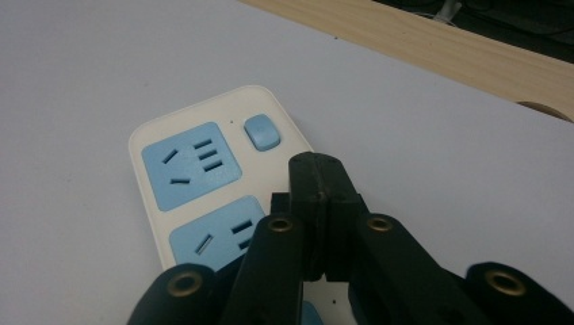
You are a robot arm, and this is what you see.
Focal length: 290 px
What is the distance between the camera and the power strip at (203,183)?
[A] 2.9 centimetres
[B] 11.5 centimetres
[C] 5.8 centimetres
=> B
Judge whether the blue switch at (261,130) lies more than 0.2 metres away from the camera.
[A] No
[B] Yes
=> A
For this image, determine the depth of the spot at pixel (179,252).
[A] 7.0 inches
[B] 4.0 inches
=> B
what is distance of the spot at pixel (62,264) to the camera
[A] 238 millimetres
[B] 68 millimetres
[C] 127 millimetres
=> C
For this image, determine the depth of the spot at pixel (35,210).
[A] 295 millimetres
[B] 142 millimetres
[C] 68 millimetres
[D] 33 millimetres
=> B
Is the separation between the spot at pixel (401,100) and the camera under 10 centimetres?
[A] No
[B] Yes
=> A
